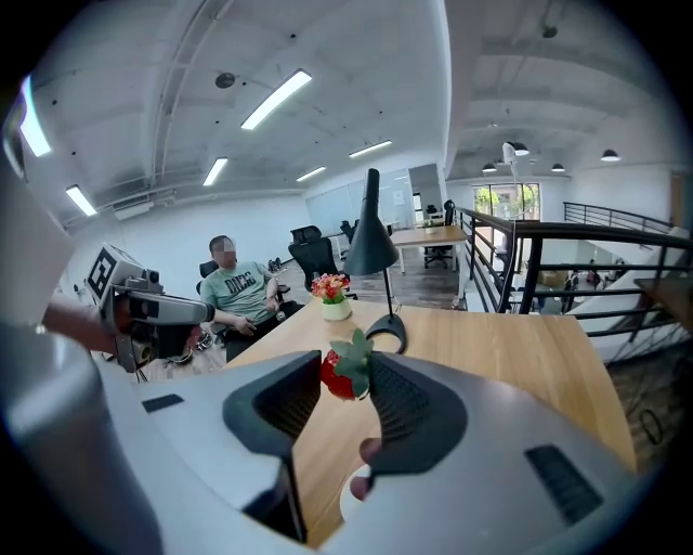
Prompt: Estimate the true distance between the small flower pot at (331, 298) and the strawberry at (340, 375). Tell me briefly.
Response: approx 57 centimetres

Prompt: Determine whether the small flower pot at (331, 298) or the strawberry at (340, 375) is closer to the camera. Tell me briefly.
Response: Should be the strawberry.

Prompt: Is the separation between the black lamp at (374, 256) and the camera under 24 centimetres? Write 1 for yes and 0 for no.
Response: 0

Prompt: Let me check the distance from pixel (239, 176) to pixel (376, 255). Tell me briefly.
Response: They're about 607 centimetres apart.

